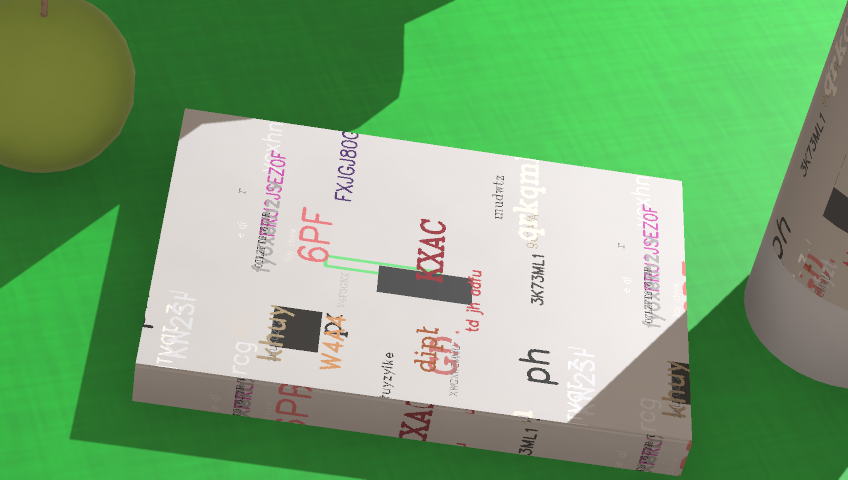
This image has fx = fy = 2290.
camera to pixel (79, 401) distance pls
A: 81.0 cm
B: 157.1 cm
Answer: A: 81.0 cm
Distance of pixel (176, 119) from the lens?
A: 92.0 cm
B: 343.3 cm
C: 47.6 cm
D: 177.7 cm
Answer: A: 92.0 cm
Compute the depth of the book at pixel (421, 294) in camera coordinates.
A: 46.1 cm
B: 84.5 cm
C: 25.1 cm
Answer: B: 84.5 cm
In this picture, how far from the camera is pixel (752, 13)?
A: 145.4 cm
B: 206.4 cm
C: 102.5 cm
Answer: C: 102.5 cm
camera to pixel (681, 325) distance pls
A: 85.3 cm
B: 135.3 cm
C: 214.5 cm
D: 53.8 cm
Answer: A: 85.3 cm
In this picture, how far from the camera is pixel (582, 206)?
A: 174.3 cm
B: 89.1 cm
Answer: B: 89.1 cm
